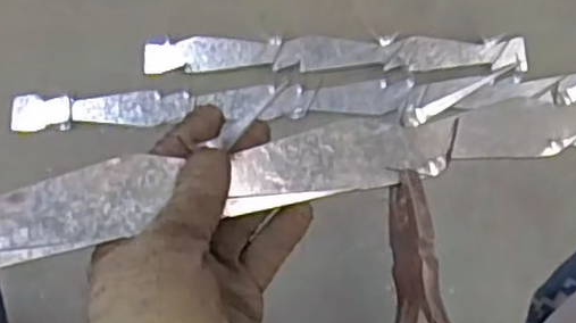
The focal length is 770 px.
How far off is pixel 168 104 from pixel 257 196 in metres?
0.48

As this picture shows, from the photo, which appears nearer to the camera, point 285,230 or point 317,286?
point 285,230

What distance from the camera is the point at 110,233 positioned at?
39.8cm

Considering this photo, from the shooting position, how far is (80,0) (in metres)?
0.92

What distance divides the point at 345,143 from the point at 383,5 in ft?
1.65

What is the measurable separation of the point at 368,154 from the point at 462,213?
453 millimetres

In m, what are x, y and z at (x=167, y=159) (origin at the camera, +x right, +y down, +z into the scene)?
(-0.064, -0.001, 0.421)

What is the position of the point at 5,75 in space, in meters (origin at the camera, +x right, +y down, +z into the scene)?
(-0.314, -0.096, 0.879)

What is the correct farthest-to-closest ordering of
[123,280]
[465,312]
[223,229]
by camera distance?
[465,312] → [223,229] → [123,280]

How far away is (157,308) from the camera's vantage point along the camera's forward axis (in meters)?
0.35

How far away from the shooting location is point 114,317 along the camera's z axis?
356 millimetres

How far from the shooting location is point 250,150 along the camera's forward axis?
1.415ft

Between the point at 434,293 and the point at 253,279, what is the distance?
0.10 m

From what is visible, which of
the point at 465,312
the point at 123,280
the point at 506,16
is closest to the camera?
the point at 123,280

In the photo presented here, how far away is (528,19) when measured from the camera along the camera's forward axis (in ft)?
3.02

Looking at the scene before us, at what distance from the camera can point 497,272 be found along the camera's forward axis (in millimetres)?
828

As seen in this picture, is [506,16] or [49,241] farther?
[506,16]

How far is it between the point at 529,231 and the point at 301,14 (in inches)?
14.43

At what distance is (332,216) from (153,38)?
11.52 inches

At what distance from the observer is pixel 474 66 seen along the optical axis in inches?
35.72

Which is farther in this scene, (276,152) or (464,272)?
(464,272)

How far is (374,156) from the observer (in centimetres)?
45.6

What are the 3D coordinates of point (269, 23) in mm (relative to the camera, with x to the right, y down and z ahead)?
(-22, -166, 926)
